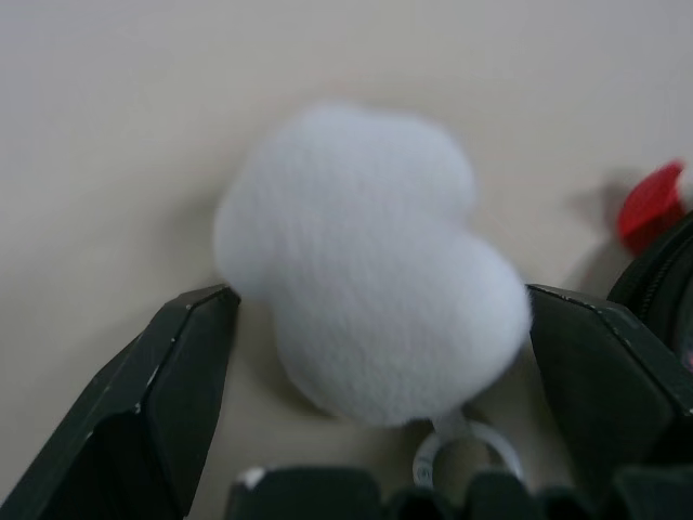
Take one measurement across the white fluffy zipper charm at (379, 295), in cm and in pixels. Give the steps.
Real size ≈ 7.7 cm
Edge pixels: (297, 115), (446, 442)
Size in the image = √((446 − 297)² + (442 − 115)²) = 359 px
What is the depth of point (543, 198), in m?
0.135
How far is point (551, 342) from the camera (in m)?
0.084
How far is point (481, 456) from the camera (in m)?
0.089
